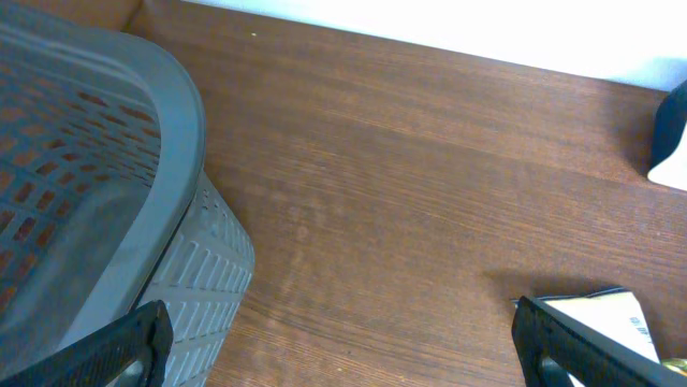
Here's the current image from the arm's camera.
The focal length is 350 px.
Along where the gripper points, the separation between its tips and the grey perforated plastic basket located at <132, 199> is 30.1 centimeters.
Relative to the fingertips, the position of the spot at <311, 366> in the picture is lower.
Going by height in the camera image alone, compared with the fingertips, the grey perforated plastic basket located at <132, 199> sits higher.
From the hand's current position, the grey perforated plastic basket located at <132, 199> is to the left.
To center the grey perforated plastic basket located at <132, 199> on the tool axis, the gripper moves 25.7 centimeters to the left and 11.7 centimeters down.
